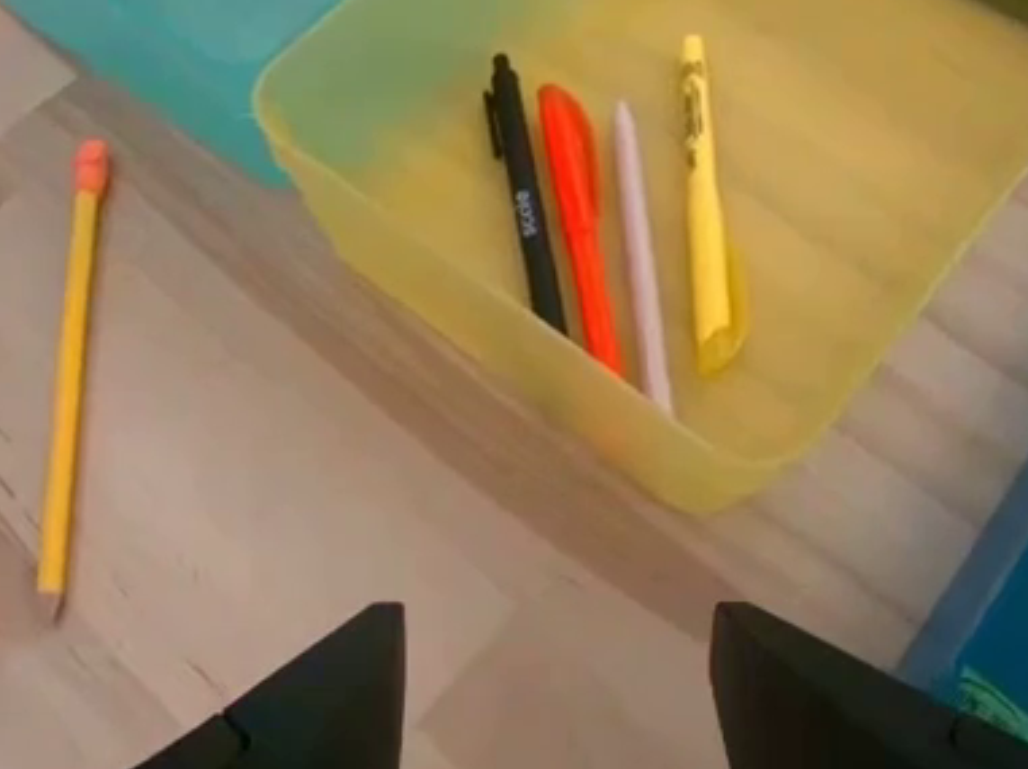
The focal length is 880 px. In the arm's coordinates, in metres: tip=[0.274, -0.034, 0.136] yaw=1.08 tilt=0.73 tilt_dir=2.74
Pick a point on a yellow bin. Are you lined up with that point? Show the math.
Yellow bin: at (894, 98)
Where the gripper would land if lowered vertically: (574, 735)
Error right in the picture ≈ 0.126 m
Error up in the picture ≈ 0.227 m
Picture right, in the arm's axes = (cos(yaw), sin(yaw)) = (cos(1.08), sin(1.08)) = (0.471, 0.882)
Picture up, in the arm's axes = (-sin(yaw), cos(yaw)) = (-0.882, 0.471)
Move = error right × picture right + error up × picture up = 0.126 × (0.471, 0.882) + 0.227 × (-0.882, 0.471) = (-0.141, 0.218) m
Goal = tip + move = (0.274, -0.034) + (-0.141, 0.218) = (0.133, 0.184) m
Distance to move = √((-0.141)² + 0.218²) = 0.260 m
Lined up (within 0.02 m)? 0.260 ≥ 0.02, so no
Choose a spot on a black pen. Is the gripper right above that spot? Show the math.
Black pen: at (505, 103)
Where the gripper would land if lowered vertically: (574, 735)
Error right in the picture ≈ -0.018 m
Error up in the picture ≈ 0.221 m
Picture right, in the arm's axes = (cos(yaw), sin(yaw)) = (cos(1.08), sin(1.08)) = (0.471, 0.882)
Picture up, in the arm's axes = (-sin(yaw), cos(yaw)) = (-0.882, 0.471)
Move = error right × picture right + error up × picture up = -0.018 × (0.471, 0.882) + 0.221 × (-0.882, 0.471) = (-0.203, 0.088) m
Goal = tip + move = (0.274, -0.034) + (-0.203, 0.088) = (0.071, 0.054) m
Distance to move = √((-0.203)² + 0.088²) = 0.221 m
Lined up (within 0.02 m)? 0.221 ≥ 0.02, so no
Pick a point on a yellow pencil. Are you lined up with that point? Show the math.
Yellow pencil: at (93, 157)
Where the gripper would land if lowered vertically: (574, 735)
Error right in the picture ≈ -0.172 m
Error up in the picture ≈ 0.205 m
Picture right, in the arm's axes = (cos(yaw), sin(yaw)) = (cos(1.08), sin(1.08)) = (0.471, 0.882)
Picture up, in the arm's axes = (-sin(yaw), cos(yaw)) = (-0.882, 0.471)
Move = error right × picture right + error up × picture up = -0.172 × (0.471, 0.882) + 0.205 × (-0.882, 0.471) = (-0.262, -0.055) m
Goal = tip + move = (0.274, -0.034) + (-0.262, -0.055) = (0.012, -0.089) m
Distance to move = √((-0.262)² + (-0.055)²) = 0.268 m
Lined up (within 0.02 m)? 0.268 ≥ 0.02, so no
